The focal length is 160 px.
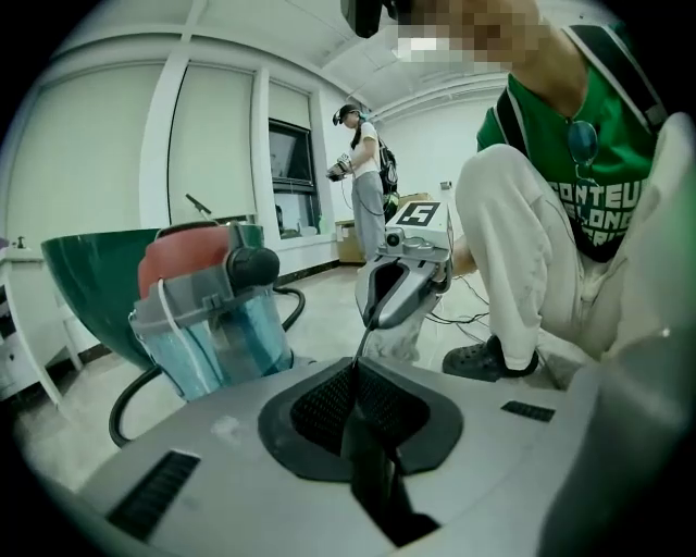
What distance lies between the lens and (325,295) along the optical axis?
1.14m

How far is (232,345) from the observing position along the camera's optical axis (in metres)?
0.23

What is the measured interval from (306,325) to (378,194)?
103.8cm

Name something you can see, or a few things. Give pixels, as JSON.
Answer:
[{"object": "green shirt", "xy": [593, 207]}]

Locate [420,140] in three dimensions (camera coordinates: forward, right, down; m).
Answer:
(2.198, 1.184, -2.334)

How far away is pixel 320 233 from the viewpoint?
6.446 ft

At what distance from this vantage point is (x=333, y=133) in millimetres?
1804

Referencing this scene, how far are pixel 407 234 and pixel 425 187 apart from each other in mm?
2889

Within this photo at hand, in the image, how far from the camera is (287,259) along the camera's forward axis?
1.57 metres

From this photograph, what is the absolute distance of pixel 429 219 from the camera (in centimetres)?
19.5

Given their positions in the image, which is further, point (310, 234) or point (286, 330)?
point (310, 234)

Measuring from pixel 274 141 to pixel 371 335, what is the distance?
7.666 ft

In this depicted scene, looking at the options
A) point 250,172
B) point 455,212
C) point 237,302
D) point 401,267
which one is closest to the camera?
point 401,267

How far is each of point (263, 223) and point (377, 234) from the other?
3.533ft

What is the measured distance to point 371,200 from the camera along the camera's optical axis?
1167 millimetres

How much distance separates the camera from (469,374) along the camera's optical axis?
12.70 inches

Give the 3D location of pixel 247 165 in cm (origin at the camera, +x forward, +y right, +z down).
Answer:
(129.2, -102.4, -111.5)

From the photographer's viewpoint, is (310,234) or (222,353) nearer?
(222,353)
